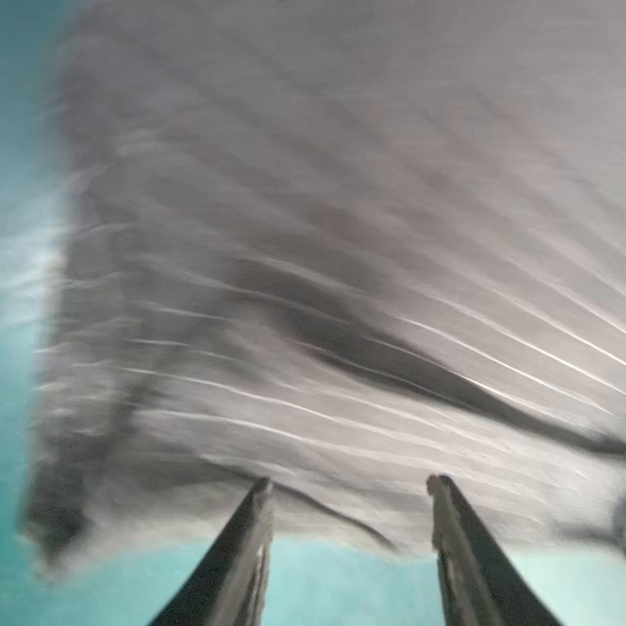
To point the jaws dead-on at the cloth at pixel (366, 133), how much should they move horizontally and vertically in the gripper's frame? Move the gripper 0.005 m right and 0.084 m up.
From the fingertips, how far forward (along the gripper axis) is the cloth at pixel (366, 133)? Estimated 0.047 m.
